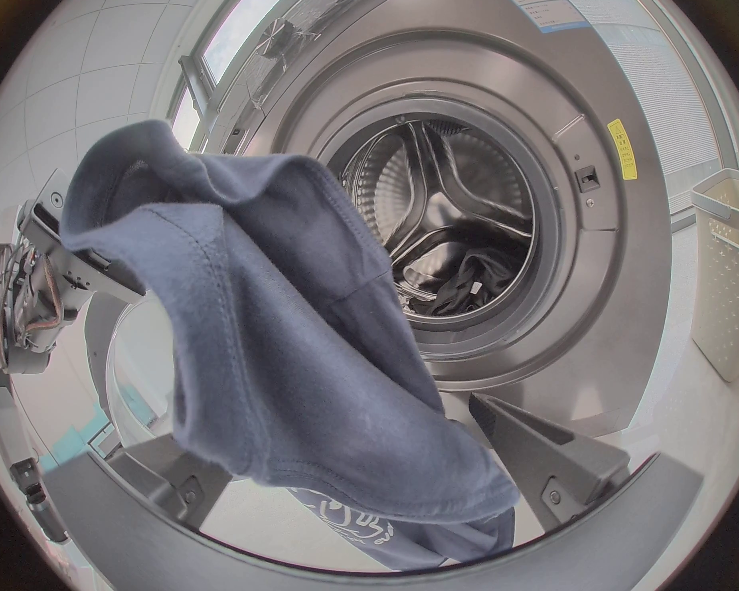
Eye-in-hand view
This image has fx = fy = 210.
Operator: Identify the one closer to the camera: the spot at (516, 232) or the spot at (491, 364).
(a) the spot at (491, 364) (b) the spot at (516, 232)
Robot: (a) the spot at (491, 364)
Operator: Identify the one closer to the camera: the spot at (453, 309) or the spot at (424, 292).
(a) the spot at (424, 292) (b) the spot at (453, 309)
Robot: (b) the spot at (453, 309)
Operator: Identify the one closer to the camera: the spot at (467, 273) or the spot at (355, 127).
(a) the spot at (355, 127) (b) the spot at (467, 273)
Robot: (a) the spot at (355, 127)
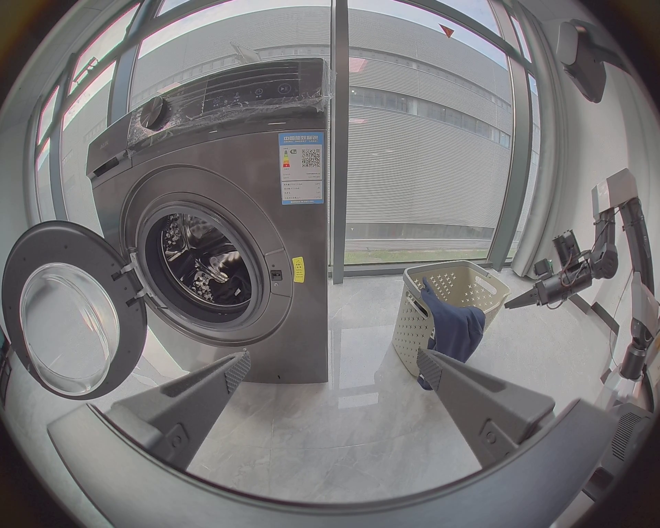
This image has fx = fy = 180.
Operator: Identify the one closer to the camera: the spot at (477, 302) or the grey front-loading washing machine at (302, 309).
(a) the spot at (477, 302) (b) the grey front-loading washing machine at (302, 309)
Robot: (b) the grey front-loading washing machine at (302, 309)
Operator: Identify the one closer to the camera: the spot at (325, 383) or the spot at (319, 113).
(a) the spot at (319, 113) (b) the spot at (325, 383)
Robot: (a) the spot at (319, 113)
Operator: Identify the one closer to the camera: the spot at (225, 302) or the spot at (367, 278).
(a) the spot at (225, 302) (b) the spot at (367, 278)
Robot: (a) the spot at (225, 302)
